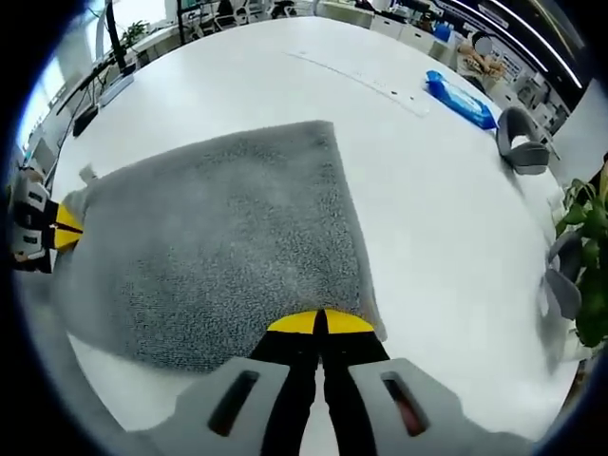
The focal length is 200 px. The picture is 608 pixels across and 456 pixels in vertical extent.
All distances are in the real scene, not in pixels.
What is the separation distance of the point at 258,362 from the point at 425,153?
245mm

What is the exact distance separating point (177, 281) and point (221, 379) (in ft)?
0.308

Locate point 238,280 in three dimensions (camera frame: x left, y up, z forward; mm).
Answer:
(48, -38, 118)

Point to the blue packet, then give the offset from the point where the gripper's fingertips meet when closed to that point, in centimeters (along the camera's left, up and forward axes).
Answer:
(458,90), offset (-30.5, 34.4, 15.8)

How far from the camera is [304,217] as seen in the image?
0.140 meters

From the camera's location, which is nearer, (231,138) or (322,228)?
(322,228)

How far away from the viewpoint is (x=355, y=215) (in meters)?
0.152

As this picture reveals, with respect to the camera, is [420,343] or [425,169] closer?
[420,343]

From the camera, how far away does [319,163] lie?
16.1 centimetres

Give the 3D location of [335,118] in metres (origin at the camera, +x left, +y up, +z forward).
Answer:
(-0.024, 0.116, 0.204)

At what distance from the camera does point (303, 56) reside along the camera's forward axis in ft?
0.940

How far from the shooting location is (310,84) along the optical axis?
0.771 ft

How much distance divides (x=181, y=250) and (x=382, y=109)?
0.892 ft

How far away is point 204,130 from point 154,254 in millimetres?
140

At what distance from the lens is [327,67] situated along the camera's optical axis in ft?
0.881

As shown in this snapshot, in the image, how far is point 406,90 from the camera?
0.886 feet

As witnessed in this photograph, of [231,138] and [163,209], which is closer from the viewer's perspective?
[163,209]

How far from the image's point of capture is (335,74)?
259mm
